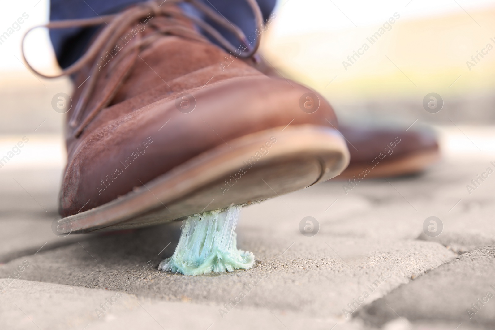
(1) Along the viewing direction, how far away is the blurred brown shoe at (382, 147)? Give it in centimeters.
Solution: Somewhere near 51.0 cm.
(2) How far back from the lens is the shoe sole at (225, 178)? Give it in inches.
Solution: Maybe 8.8 in.
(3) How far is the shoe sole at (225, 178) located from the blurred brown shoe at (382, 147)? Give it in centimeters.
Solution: ~31.4 cm
